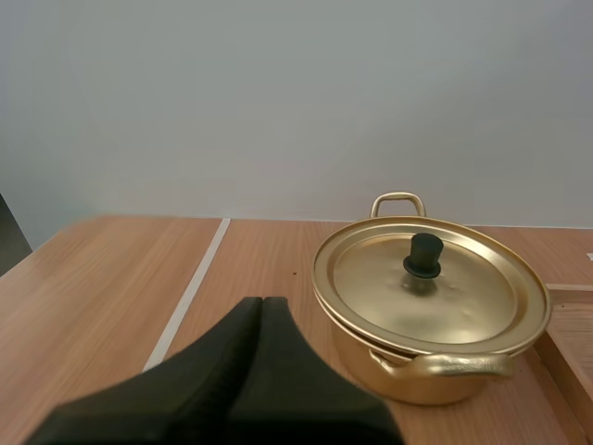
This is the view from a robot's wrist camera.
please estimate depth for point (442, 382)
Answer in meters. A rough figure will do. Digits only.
0.23
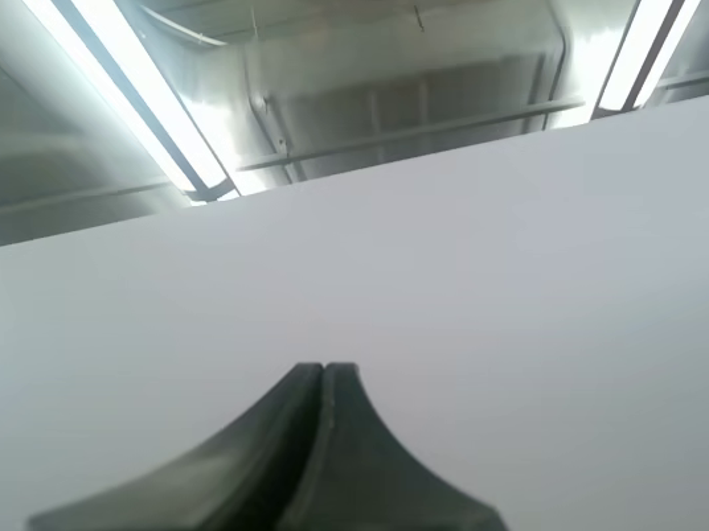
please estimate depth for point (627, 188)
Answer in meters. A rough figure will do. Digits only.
0.56
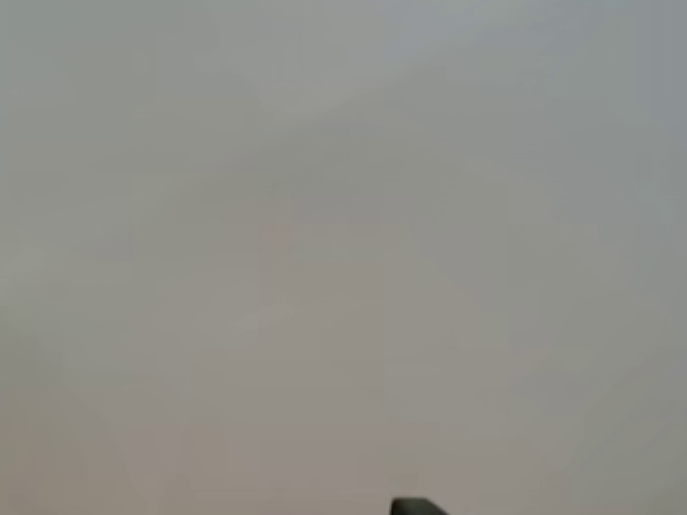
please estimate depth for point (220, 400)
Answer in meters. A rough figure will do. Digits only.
0.39
